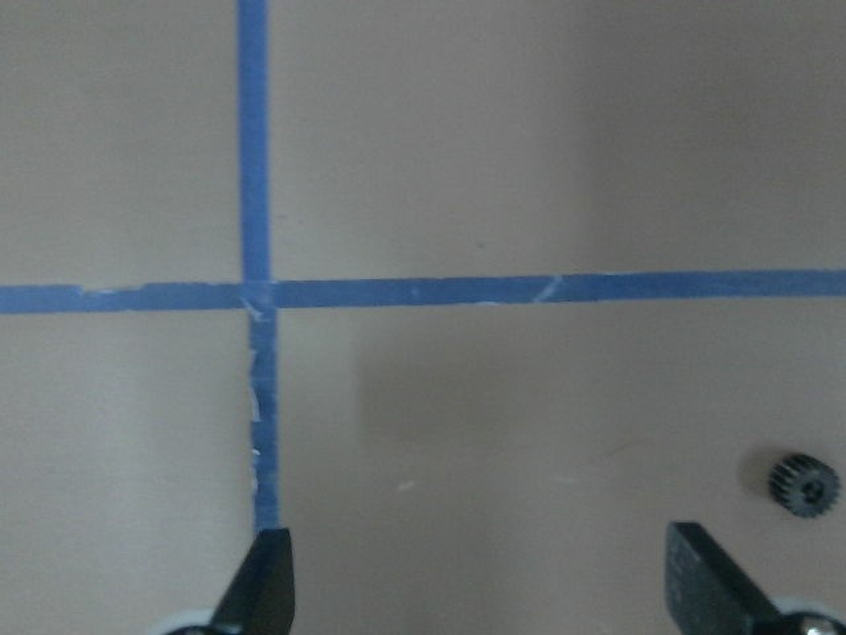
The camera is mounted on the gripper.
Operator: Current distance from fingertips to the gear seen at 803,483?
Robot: The gear seen at 803,483 is located 140mm from the end effector's fingertips.
